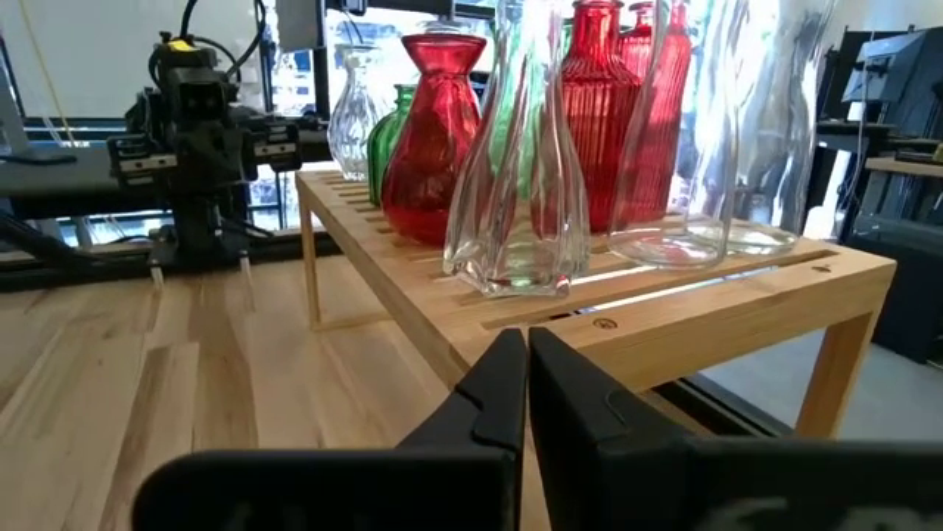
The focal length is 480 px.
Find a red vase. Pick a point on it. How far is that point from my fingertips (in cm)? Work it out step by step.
Where the fingertips would meet: pixel (527, 348), depth ~ 10.9 cm
Red vase: pixel (444, 118), depth ~ 24.0 cm
Ahead = object depth - fingertip depth = 24.0 - 10.9 = 13.1 cm
Right of the fingertips ~ -2.9 cm
Down from the fingertips ~ -9.3 cm
Total distance = sqrt(ahead**2 + right**2 + down**2) = sqrt(13.1**2 + (-2.9)**2 + (-9.3)**2) = 16.3 cm
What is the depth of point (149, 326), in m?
0.503
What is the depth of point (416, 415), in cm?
38.4
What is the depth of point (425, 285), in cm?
20.7
